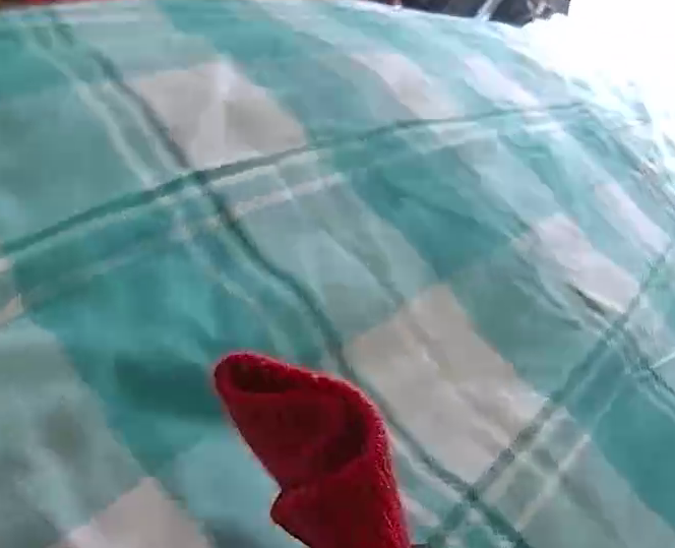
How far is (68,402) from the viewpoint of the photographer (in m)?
0.171

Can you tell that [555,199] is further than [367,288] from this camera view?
Yes

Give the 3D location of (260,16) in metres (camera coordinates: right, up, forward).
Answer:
(-0.055, 0.185, 0.421)

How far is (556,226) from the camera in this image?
0.397 metres

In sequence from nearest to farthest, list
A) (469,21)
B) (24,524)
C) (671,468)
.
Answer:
1. (24,524)
2. (671,468)
3. (469,21)

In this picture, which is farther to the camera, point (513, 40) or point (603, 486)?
point (513, 40)

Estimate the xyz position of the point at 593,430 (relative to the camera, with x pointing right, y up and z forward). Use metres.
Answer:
(0.122, -0.071, 0.275)

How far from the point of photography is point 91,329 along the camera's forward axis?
193mm

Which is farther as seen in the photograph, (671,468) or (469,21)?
(469,21)

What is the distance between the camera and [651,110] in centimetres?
95.2

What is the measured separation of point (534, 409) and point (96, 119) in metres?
0.235

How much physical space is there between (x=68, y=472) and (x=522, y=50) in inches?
28.54

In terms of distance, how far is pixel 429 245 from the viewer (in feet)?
1.022

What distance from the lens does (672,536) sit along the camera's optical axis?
251 millimetres

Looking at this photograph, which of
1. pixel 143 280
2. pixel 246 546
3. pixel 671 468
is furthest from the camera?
pixel 671 468

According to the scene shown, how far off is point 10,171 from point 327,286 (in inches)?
5.41

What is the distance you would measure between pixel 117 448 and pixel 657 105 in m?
1.153

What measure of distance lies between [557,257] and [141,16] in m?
0.291

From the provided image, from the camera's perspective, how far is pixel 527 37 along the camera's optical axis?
2.654 ft

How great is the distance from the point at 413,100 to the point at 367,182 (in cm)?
12.3

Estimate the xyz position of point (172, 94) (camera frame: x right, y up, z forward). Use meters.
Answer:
(-0.081, 0.092, 0.297)

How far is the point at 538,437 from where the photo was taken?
0.257 m

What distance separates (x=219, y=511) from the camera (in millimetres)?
172
